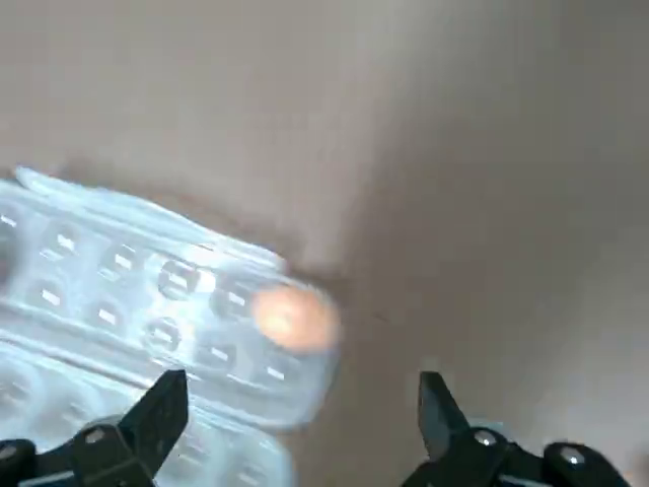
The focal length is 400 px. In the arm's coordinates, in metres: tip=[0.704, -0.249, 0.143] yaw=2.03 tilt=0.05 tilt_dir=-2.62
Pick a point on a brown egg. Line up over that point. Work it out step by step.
Brown egg: pixel (291, 315)
Spot straight below the gripper: (316, 315)
Error right in the image ≈ -0.017 m
Error up in the image ≈ 0.000 m
Image right, in the arm's axes = (cos(yaw), sin(yaw)) = (cos(2.03), sin(2.03)) = (-0.443, 0.896)
Image up, in the arm's axes = (-sin(yaw), cos(yaw)) = (-0.896, -0.443)
Move = error right * image right + error up * image up = -0.017 * (-0.443, 0.896) + 0.000 * (-0.896, -0.443) = (0.008, -0.015) m
Goal = tip + move = (0.704, -0.249) + (0.008, -0.015) = (0.712, -0.264) m
Distance to move = sqrt(0.008^2 + (-0.015)^2) = 0.017 m
Lined up already (within 0.02 m)? 0.017 < 0.02, so yes
